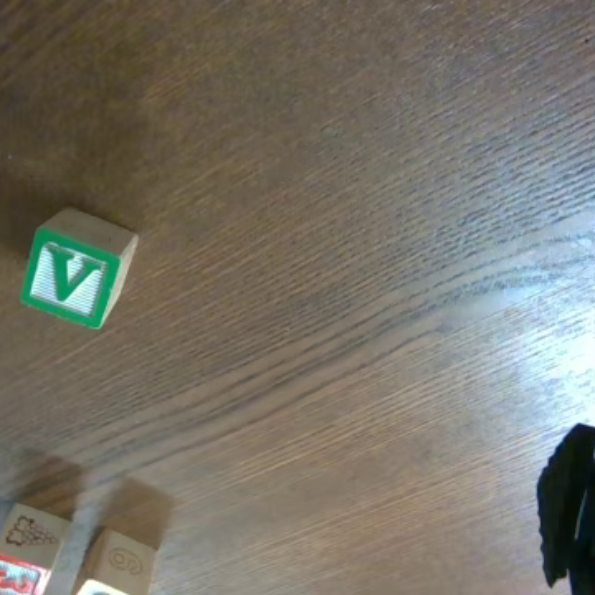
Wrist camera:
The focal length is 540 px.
Q1. What sideways direction in this view does the cube located at (22, 554) need to be moved for it to be in line with the gripper?
A1. Right.

Q2. Should the gripper move up or down in the image if it needs to get closer to the cube located at (22, 554)?
A2. Down.

